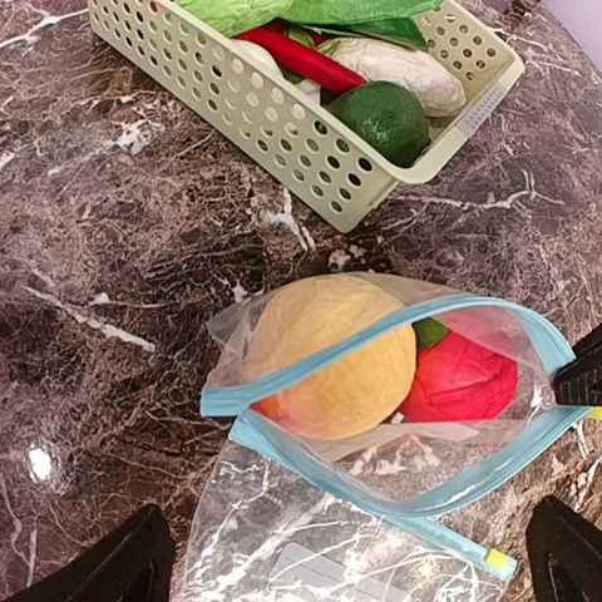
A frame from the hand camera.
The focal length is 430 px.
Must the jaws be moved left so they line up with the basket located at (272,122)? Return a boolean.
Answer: true
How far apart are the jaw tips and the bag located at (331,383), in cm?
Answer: The bag located at (331,383) is 8cm away.
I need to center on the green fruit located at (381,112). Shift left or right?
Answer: I'm going with right.
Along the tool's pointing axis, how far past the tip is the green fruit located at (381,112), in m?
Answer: Looks like 0.19m.
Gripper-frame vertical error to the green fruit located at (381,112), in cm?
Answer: Move the gripper 9cm up.
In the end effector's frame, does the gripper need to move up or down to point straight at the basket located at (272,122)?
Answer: Move up.
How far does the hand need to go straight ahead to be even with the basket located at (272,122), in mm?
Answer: 182mm ahead.
